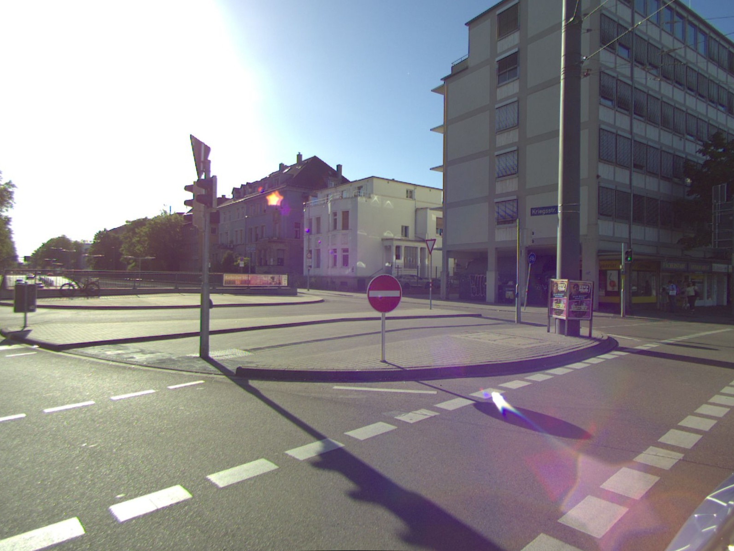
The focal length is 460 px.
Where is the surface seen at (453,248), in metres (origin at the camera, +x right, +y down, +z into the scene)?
(6.54, -1.95, 34.64)

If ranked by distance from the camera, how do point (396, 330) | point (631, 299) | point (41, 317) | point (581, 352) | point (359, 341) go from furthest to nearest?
1. point (631, 299)
2. point (41, 317)
3. point (396, 330)
4. point (359, 341)
5. point (581, 352)

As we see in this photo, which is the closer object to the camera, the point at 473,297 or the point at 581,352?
the point at 581,352

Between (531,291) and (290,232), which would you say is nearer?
(531,291)

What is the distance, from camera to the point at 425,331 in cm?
1093

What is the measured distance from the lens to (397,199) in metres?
48.6

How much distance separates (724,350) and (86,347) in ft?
43.1

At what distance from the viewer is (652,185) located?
93.0 ft

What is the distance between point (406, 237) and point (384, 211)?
346 centimetres

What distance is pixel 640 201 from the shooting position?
2833 cm

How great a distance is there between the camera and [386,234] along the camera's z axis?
47641 mm

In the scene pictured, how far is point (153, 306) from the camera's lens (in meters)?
19.8

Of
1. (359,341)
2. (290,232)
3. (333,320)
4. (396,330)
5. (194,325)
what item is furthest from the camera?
(290,232)

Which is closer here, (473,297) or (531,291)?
(531,291)

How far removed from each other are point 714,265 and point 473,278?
15.0 metres

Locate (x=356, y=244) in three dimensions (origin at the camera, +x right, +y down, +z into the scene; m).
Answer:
(-1.06, -3.00, 45.43)

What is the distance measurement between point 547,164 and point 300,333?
22.2 m

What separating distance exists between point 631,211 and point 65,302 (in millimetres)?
29967

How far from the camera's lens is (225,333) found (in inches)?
442

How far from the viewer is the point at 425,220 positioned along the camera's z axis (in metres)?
49.3

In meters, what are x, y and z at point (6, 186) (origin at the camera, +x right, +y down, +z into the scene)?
(-53.70, -12.75, 66.20)

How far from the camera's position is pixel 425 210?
49316mm

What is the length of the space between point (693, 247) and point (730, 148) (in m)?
7.26
